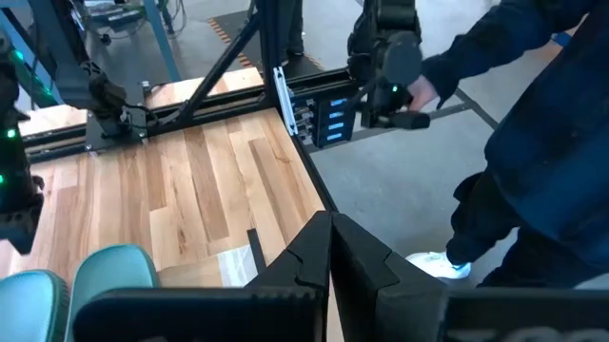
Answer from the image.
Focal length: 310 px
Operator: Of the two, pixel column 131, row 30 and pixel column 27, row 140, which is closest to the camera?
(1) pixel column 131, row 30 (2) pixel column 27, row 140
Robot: 2
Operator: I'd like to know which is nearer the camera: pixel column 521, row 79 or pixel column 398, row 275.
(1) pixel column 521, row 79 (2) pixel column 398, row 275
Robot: 2
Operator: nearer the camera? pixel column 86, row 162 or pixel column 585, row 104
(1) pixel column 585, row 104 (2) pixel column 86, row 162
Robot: 1
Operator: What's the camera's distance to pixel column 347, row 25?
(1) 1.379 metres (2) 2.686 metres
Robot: 2
